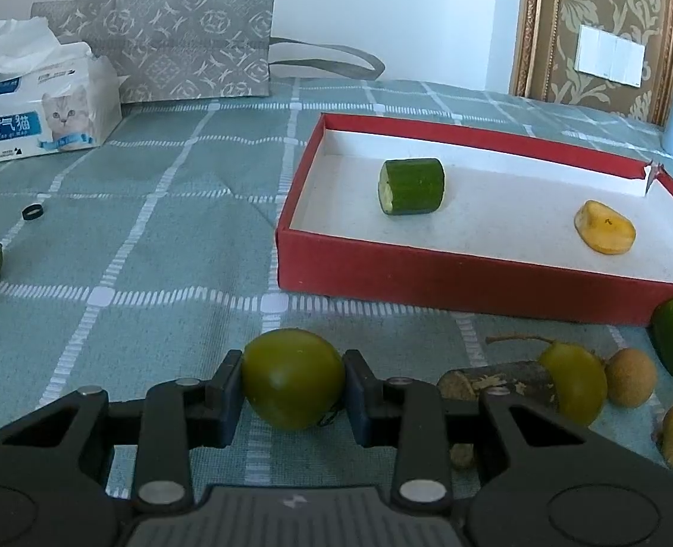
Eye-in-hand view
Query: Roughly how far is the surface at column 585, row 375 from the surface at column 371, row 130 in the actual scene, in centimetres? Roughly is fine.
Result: Around 26 cm.
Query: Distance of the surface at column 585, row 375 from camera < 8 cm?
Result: no
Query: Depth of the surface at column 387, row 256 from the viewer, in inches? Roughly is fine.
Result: The depth is 8 in.
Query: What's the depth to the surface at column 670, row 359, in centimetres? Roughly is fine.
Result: About 18 cm from the camera.
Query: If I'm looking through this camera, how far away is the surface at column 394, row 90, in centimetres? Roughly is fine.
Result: Somewhere near 55 cm.
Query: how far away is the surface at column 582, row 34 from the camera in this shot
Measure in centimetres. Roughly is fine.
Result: Its depth is about 63 cm.
